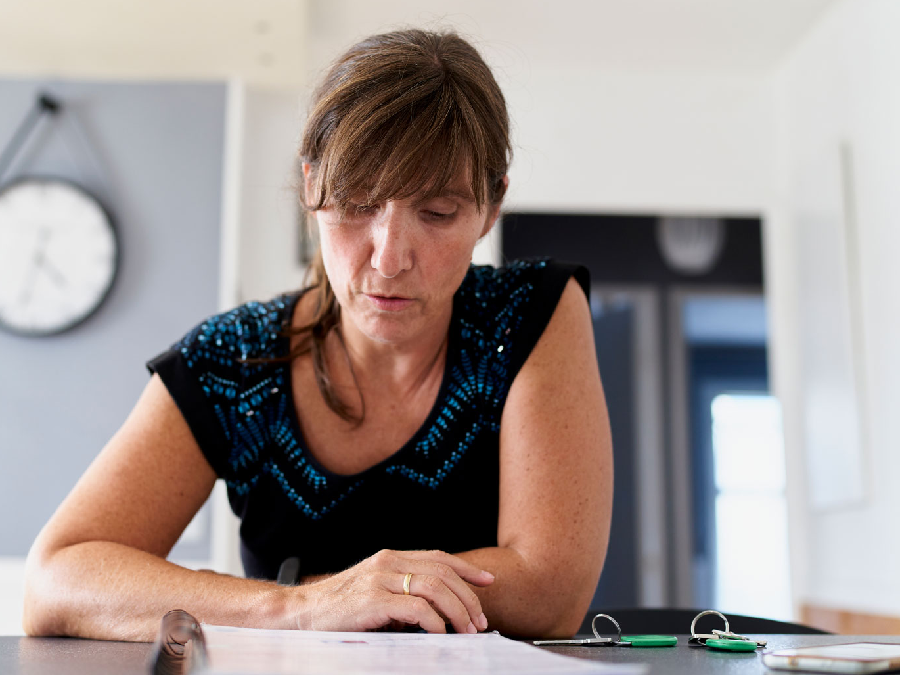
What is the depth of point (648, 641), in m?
0.841
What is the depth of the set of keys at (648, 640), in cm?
84.1
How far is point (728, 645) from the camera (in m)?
0.794
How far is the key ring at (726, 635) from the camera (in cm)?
82.5
